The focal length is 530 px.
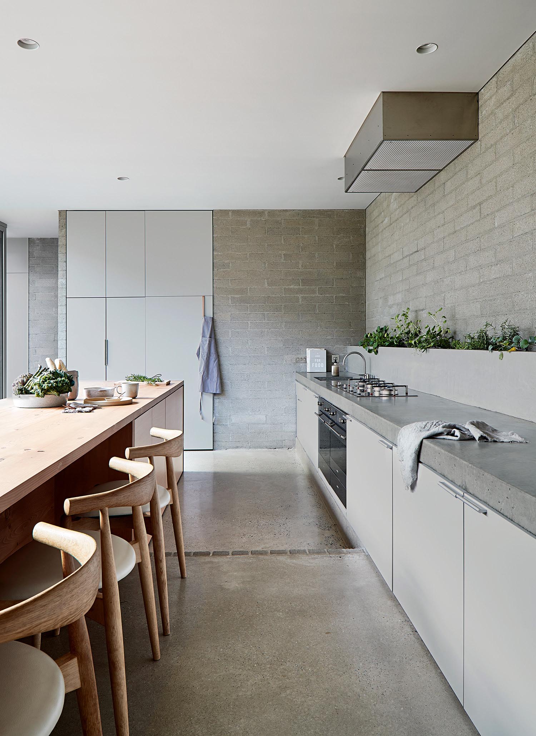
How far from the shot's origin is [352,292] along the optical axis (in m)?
6.08

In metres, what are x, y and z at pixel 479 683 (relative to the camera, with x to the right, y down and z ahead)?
(0.55, 0.83, 1.38)

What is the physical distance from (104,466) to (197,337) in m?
3.41

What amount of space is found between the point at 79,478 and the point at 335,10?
256cm

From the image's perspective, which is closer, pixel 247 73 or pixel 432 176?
pixel 247 73

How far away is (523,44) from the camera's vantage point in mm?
2625

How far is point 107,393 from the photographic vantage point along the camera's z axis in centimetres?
331

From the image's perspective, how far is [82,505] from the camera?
151 cm

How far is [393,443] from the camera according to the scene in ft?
7.16

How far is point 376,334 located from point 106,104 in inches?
110

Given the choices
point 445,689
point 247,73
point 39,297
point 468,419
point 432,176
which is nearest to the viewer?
point 445,689

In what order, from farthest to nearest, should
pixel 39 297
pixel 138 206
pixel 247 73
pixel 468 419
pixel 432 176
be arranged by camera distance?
pixel 39 297 > pixel 138 206 > pixel 432 176 > pixel 247 73 > pixel 468 419

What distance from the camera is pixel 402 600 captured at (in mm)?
2090

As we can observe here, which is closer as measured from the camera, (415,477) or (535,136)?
(415,477)

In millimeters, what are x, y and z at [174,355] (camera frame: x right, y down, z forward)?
(-1079, -142, 6055)

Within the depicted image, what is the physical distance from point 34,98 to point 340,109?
1.94 metres

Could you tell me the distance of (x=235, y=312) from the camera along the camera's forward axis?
604 centimetres

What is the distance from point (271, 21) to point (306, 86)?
67cm

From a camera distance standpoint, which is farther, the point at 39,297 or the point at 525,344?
the point at 39,297

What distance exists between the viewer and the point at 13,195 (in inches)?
215

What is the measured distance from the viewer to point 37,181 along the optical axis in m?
4.98

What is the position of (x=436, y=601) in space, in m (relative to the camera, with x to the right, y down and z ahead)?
(0.54, 0.75, 1.69)

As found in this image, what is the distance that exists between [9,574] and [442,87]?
327cm
